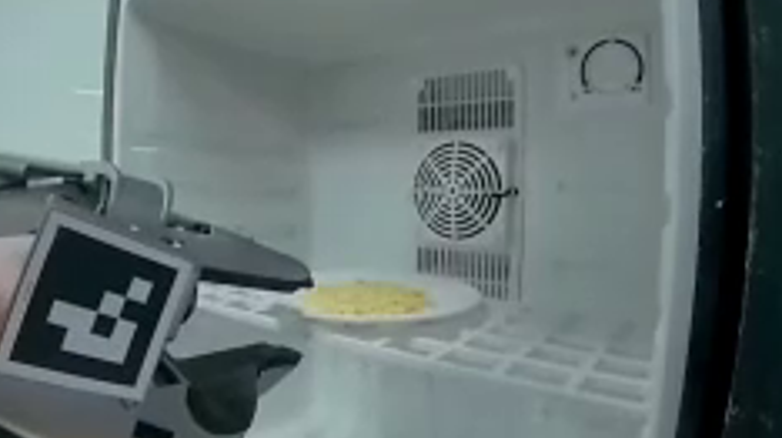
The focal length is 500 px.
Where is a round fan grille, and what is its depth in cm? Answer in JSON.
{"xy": [462, 188], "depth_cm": 40.3}
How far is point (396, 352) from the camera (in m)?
0.26
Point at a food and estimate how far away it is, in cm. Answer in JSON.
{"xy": [352, 302], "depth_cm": 32.8}
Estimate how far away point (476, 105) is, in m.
0.40
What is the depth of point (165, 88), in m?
0.38
